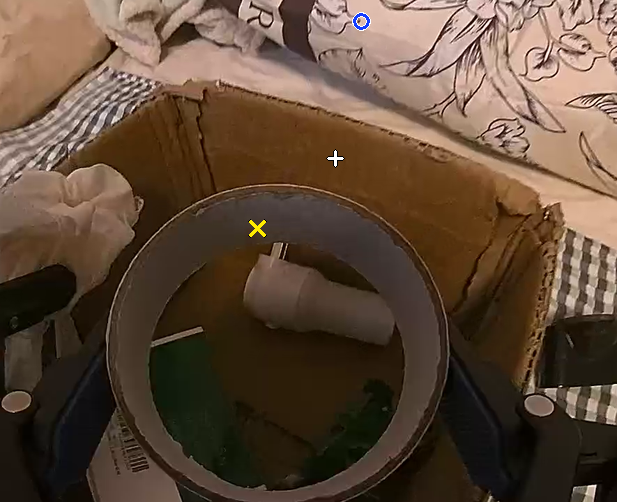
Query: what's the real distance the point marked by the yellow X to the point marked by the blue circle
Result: Roughly 13 in in a straight line.
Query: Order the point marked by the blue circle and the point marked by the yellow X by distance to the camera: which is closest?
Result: The closer one is the point marked by the yellow X.
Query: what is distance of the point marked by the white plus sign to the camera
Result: It's about 8 in away.
